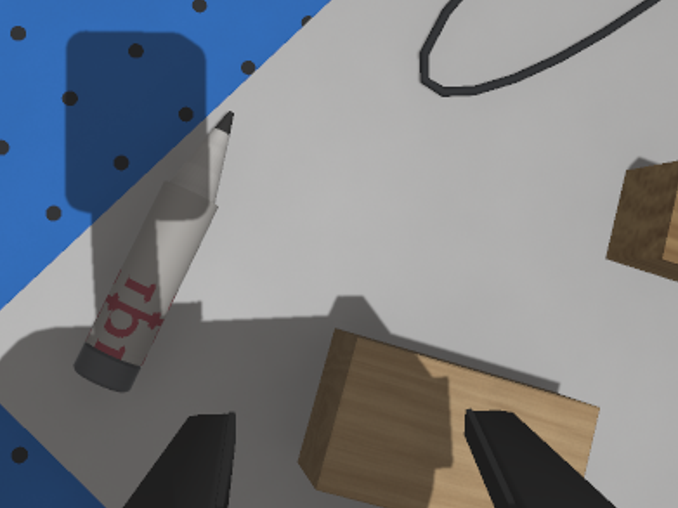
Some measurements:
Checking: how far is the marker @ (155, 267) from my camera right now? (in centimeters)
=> Approximately 22 cm
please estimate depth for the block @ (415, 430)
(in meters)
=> Approximately 0.22 m
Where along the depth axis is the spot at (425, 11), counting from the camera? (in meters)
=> Approximately 0.25 m
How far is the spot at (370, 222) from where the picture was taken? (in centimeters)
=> Approximately 25 cm
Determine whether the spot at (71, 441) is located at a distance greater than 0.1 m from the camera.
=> Yes
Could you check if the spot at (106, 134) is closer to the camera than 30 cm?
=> Yes
